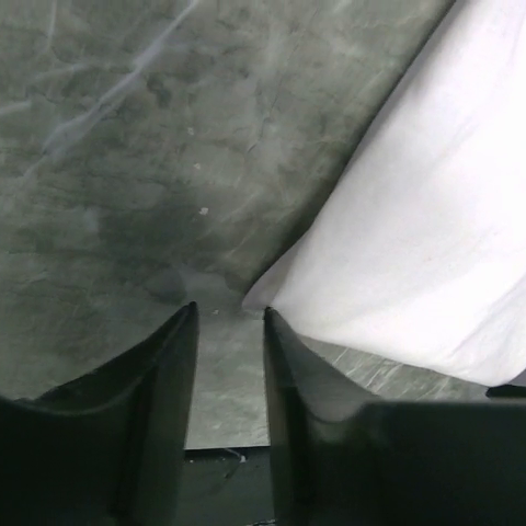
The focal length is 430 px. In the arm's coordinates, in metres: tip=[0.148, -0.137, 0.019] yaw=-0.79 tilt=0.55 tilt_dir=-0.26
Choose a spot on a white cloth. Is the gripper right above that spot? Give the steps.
White cloth: at (447, 258)
Where the gripper would land: (215, 295)
Error right in the picture: about 0.095 m
Error up in the picture: about 0.002 m
Picture right, in the arm's axes = (cos(yaw), sin(yaw)) = (cos(-0.79), sin(-0.79)) = (0.704, -0.710)
Picture up, in the arm's axes = (-sin(yaw), cos(yaw)) = (0.710, 0.704)
Move = error right * picture right + error up * picture up = 0.095 * (0.704, -0.710) + 0.002 * (0.710, 0.704) = (0.068, -0.066) m
New position = tip + move = (0.148, -0.137) + (0.068, -0.066) = (0.216, -0.203) m
Length of the move = sqrt(0.068^2 + (-0.066)^2) = 0.095 m
Lined up (within 0.02 m)? 0.095 >= 0.02, so no
